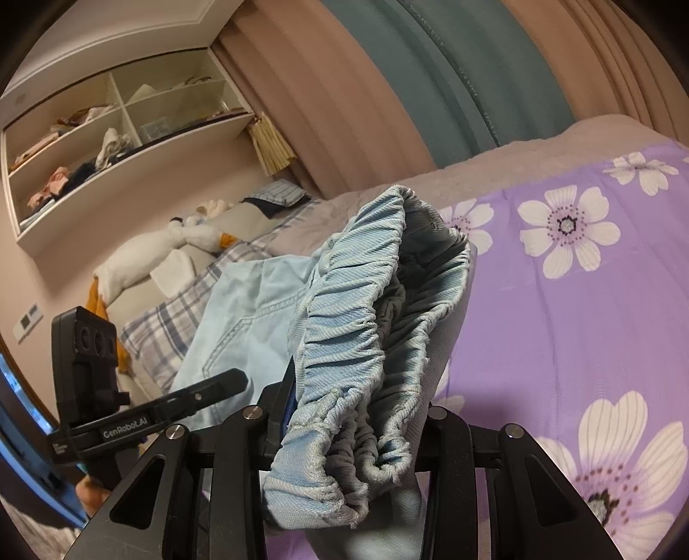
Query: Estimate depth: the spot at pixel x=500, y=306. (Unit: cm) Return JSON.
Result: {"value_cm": 36.6}
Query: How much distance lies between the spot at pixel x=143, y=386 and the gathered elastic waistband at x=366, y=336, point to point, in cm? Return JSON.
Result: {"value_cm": 109.1}
